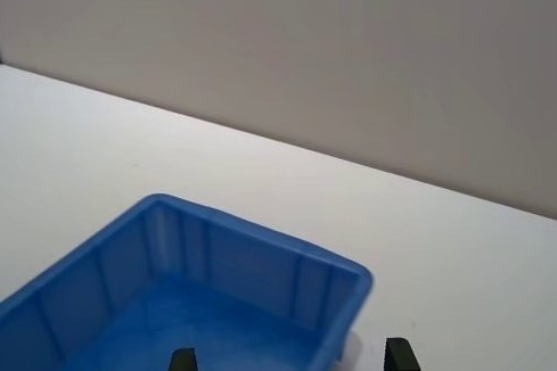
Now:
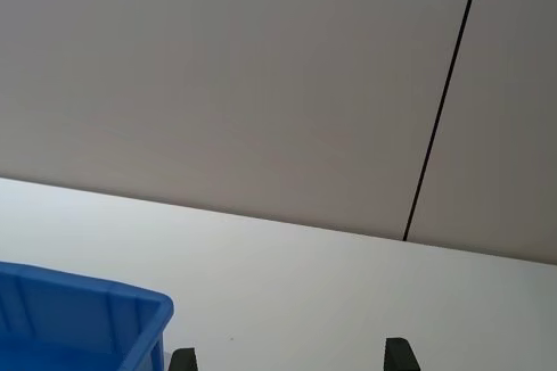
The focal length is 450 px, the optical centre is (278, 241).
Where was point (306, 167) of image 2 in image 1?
[515, 136]
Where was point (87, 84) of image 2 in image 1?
[276, 19]
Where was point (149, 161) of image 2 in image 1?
[327, 109]
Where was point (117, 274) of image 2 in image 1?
[288, 230]
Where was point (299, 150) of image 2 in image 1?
[510, 114]
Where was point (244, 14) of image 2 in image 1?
out of view
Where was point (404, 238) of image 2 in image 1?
out of view
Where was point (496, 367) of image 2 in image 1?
out of view
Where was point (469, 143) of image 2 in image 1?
out of view
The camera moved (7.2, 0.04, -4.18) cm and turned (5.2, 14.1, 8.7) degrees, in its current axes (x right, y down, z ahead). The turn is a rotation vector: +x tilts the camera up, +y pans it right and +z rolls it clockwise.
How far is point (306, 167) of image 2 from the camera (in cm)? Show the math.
Match in image 1: (515, 136)
Lens distortion: small
With the camera's turn undone = (515, 136) rotated by (-5.2, -14.1, -8.7) degrees = (372, 162)
Parallax in x = 372 - 306 = 66 px
Pixels from centre = 372 - 278 = 94 px
Depth = (focal length * move right - pixels from centre * move ahead) / parallax = (450 * 7.2 - 94 * (-4.18)) / 66 = (3240 - (-392.92)) / 66 = 3632.92 / 66 = 55.0 cm
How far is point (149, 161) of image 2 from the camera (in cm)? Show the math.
Match in image 1: (327, 109)
Lens distortion: small
With the camera's turn undone = (327, 109) rotated by (-5.2, -14.1, -8.7) degrees = (199, 154)
Parallax in x = 199 - 149 = 50 px
Pixels from centre = 199 - 278 = -79 px
Depth = (focal length * move right - pixels from centre * move ahead) / parallax = (450 * 7.2 - (-79) * (-4.18)) / 50 = (3240 - 330.22) / 50 = 2909.78 / 50 = 58.2 cm
